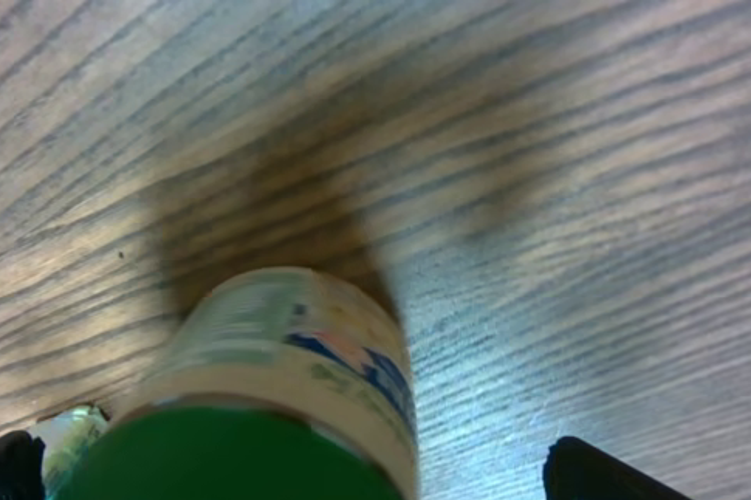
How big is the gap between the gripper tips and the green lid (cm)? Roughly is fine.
3
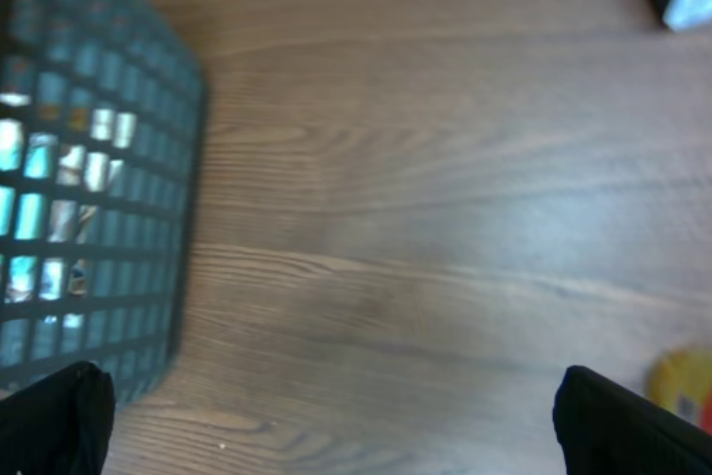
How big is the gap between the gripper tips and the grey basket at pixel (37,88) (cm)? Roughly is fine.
24
